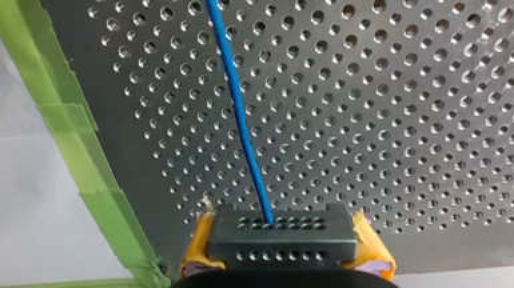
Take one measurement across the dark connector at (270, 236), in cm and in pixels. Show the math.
Actual size: about 3.9 cm
Edge pixels: (210, 236), (354, 236)
Size in pixels = 354 - 210 = 144 px
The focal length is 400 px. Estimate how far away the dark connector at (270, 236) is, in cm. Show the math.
Depth = focal length * actual size / size in pixels = 400 * 3.9 / 144 = 10.8 cm
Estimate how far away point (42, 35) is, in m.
0.29
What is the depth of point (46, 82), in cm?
31.0
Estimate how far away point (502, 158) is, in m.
0.33
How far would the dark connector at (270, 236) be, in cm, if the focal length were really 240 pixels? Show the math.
Depth = focal length * actual size / size in pixels = 240 * 3.9 / 144 = 6.5 cm
